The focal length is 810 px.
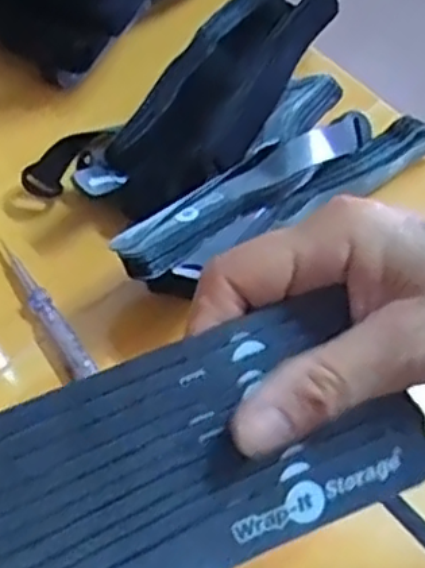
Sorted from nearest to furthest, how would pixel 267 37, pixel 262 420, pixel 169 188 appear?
pixel 262 420
pixel 169 188
pixel 267 37

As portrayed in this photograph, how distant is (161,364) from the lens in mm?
244

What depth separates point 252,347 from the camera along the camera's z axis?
25.4 cm

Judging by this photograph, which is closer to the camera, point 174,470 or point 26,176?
point 174,470

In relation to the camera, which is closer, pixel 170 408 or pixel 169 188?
pixel 170 408

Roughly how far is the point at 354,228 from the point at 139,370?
0.078 m

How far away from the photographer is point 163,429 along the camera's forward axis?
24.3 centimetres

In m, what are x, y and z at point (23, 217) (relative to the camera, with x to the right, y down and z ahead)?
(-0.118, -0.041, 0.497)

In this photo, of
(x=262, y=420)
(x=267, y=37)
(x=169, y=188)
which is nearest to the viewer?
(x=262, y=420)

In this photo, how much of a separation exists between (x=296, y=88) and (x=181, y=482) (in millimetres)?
349

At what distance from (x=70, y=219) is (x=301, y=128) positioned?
15.1 centimetres

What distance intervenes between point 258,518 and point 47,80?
1.267ft

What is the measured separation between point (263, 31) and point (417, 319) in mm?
353

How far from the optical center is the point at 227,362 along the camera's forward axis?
0.821ft

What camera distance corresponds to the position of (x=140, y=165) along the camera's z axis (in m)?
0.488

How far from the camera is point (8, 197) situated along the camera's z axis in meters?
0.499

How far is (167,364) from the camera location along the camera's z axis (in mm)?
244

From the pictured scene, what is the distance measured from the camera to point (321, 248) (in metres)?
0.249

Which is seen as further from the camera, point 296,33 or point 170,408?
point 296,33

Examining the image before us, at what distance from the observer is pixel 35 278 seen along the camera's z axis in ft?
1.598

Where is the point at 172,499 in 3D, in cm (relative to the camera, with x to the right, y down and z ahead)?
(-1.2, 6.5, 24.0)

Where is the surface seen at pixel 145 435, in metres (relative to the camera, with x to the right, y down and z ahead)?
(-0.020, 0.046, 0.240)

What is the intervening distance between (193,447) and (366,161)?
30.3 centimetres
